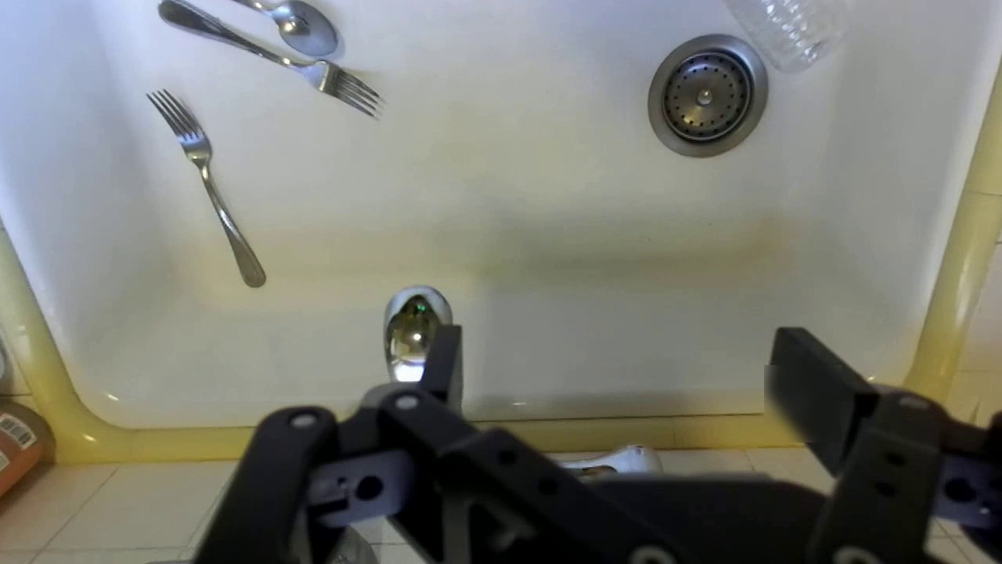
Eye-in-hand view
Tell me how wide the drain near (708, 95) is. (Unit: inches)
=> Approximately 4.4 inches
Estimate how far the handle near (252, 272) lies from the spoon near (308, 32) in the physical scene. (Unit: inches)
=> Approximately 10.2 inches
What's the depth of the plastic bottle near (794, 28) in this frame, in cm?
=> Approximately 48.6 centimeters
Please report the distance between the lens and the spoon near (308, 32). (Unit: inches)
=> Approximately 20.3 inches
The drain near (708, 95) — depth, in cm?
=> Approximately 55.4 centimeters
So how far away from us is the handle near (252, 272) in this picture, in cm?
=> Approximately 62.5 centimeters
